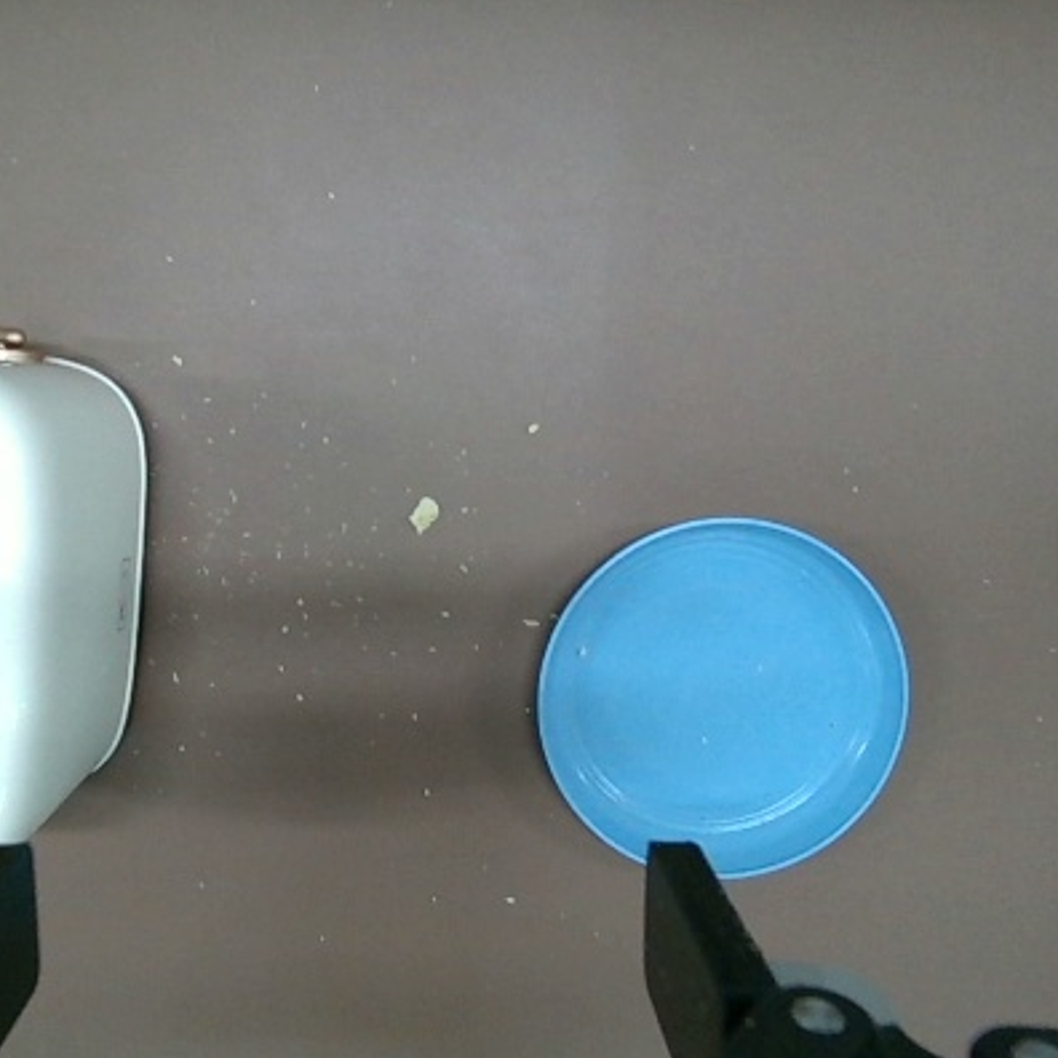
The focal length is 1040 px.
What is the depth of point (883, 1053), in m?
0.099
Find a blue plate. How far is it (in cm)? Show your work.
Pixel: (725, 690)
Endpoints: (541, 697), (907, 697)
Span in the image = 907 - 541 = 366 px
Actual span ~ 19.6 cm
Depth = focal length * actual span / span in the image = 1040 * 19.6 / 366 = 55.7 cm
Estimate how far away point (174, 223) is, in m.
0.557
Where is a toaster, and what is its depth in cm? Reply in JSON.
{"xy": [1, 447], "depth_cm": 41.1}
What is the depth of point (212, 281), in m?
0.560
